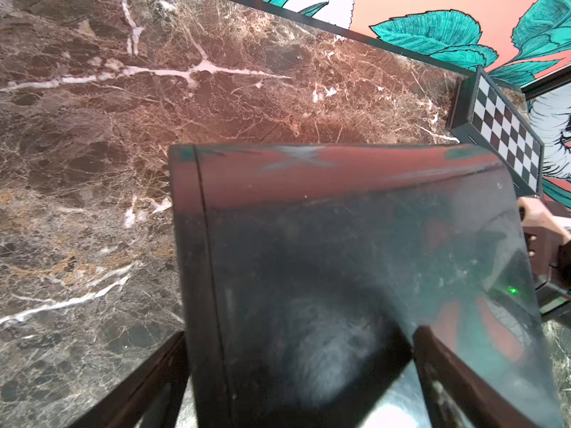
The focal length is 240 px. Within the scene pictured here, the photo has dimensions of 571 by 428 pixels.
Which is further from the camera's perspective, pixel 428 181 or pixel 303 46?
pixel 303 46

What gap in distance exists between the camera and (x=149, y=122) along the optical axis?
9.50 inches

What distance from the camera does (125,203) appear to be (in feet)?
0.74

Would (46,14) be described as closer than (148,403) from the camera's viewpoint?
No

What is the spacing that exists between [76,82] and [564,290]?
44.7 cm

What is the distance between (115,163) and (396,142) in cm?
36.4

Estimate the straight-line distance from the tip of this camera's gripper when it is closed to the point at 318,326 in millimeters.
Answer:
19

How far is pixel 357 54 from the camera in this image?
35.3cm

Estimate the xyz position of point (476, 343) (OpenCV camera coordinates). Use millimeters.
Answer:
(92, 58, 110)

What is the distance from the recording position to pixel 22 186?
203 millimetres

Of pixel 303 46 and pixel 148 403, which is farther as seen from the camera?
pixel 303 46

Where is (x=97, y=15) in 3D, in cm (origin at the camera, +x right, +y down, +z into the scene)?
(-17.6, -17.6, 23.5)

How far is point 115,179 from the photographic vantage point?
22.6cm

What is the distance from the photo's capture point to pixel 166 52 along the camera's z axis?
0.25m

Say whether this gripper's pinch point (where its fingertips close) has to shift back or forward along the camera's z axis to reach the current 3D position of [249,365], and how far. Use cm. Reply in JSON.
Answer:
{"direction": "back", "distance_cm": 2.4}

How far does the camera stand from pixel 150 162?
0.780ft

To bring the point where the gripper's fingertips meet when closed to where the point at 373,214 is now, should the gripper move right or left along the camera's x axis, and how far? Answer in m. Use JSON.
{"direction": "right", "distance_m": 0.030}

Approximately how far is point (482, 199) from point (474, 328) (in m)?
0.07

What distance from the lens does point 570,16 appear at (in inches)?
15.32

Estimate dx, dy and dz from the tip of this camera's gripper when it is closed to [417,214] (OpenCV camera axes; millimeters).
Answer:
(55, -48, 12)

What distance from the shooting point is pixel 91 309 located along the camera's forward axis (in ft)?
0.69

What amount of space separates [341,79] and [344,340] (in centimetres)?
34.3

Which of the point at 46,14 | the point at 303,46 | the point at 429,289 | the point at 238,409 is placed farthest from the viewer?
the point at 303,46

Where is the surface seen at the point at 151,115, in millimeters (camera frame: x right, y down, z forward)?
(-131, -91, 243)

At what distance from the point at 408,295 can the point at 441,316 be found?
22mm

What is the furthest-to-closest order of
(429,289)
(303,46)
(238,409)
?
(303,46), (429,289), (238,409)

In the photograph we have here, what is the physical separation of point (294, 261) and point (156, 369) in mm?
53
